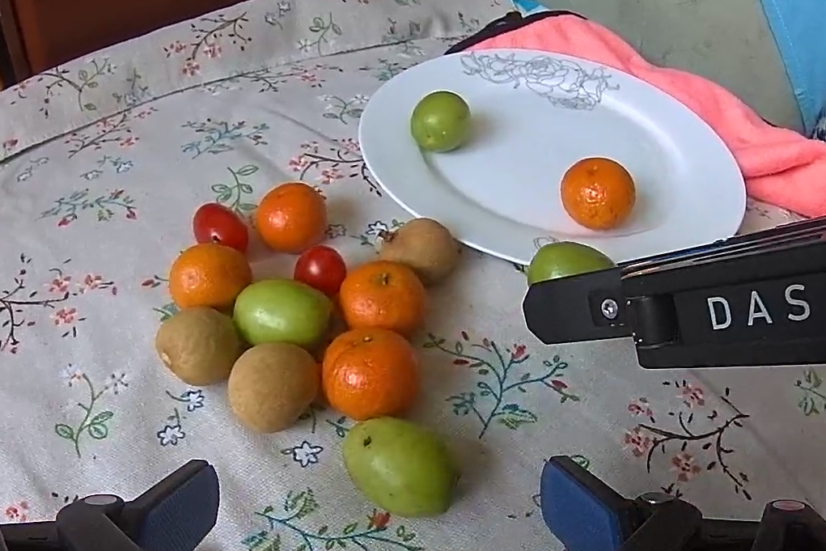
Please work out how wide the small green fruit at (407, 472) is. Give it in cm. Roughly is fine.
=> 3 centimeters.
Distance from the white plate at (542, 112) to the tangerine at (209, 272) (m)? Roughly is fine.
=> 0.22 meters.
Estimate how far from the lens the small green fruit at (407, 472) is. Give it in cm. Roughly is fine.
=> 17 centimeters.
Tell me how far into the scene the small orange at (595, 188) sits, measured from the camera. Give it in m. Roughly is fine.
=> 0.24 meters.
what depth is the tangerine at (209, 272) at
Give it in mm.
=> 209 millimeters.
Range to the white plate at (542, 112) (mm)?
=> 326 millimeters.
